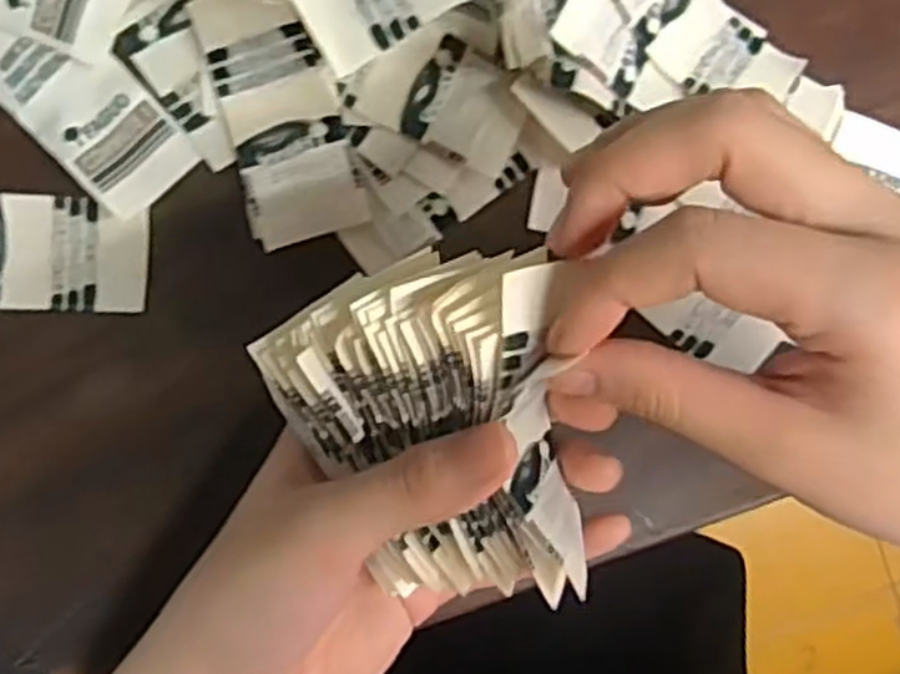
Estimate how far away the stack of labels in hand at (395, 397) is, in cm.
24.8
